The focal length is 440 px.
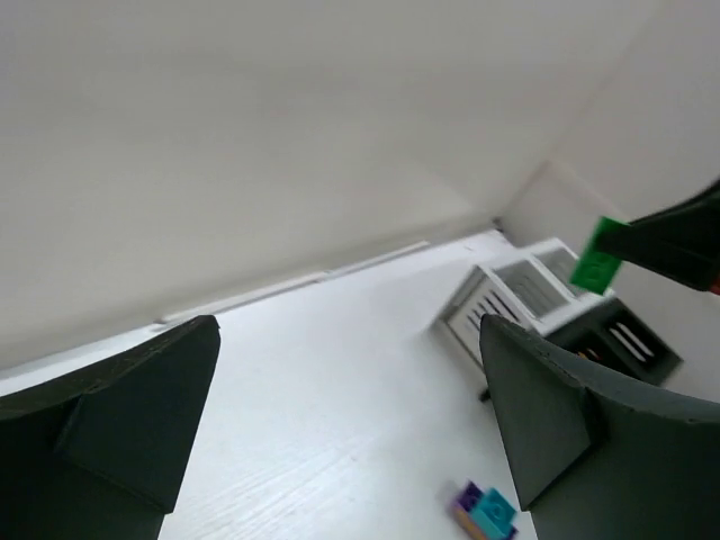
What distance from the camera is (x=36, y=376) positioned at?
0.384 metres

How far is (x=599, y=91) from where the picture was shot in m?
0.703

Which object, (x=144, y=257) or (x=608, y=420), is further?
(x=144, y=257)

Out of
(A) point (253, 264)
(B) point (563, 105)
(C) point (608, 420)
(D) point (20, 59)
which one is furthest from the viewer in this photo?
(B) point (563, 105)

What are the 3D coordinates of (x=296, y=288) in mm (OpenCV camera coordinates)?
(-85, 16, 561)

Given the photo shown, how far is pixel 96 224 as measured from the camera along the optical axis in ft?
1.149

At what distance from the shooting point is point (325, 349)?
51.2 centimetres

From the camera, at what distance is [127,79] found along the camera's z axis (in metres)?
0.282

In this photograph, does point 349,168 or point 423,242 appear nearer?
point 349,168

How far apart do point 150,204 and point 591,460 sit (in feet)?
1.226

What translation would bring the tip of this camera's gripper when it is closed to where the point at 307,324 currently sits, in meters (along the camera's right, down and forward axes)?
(-0.060, 0.041, 0.377)

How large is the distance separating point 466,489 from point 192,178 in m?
0.390

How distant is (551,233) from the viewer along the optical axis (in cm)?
82.4

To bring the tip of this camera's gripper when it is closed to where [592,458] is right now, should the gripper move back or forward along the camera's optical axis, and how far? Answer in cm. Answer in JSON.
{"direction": "back", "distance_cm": 7.1}

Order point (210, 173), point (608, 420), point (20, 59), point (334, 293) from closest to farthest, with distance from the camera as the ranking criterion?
1. point (608, 420)
2. point (20, 59)
3. point (210, 173)
4. point (334, 293)

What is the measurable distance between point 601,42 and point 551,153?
21.2 centimetres

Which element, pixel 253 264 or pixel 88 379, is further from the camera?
pixel 253 264

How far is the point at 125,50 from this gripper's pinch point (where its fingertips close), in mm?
241

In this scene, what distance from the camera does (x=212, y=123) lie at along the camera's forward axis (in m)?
0.343

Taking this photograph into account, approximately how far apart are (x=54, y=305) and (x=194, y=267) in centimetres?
12.7

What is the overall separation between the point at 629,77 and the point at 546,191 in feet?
0.716

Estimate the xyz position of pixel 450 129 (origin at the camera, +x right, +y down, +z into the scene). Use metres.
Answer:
(0.109, -0.183, 0.548)

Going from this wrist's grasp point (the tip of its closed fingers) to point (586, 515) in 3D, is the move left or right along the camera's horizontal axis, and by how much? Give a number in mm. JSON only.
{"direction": "right", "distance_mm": 47}

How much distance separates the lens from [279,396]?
0.453 meters

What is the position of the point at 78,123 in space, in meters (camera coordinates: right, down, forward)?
(-0.186, -0.100, 0.283)

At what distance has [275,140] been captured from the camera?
0.394 m

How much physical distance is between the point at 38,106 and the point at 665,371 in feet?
2.069
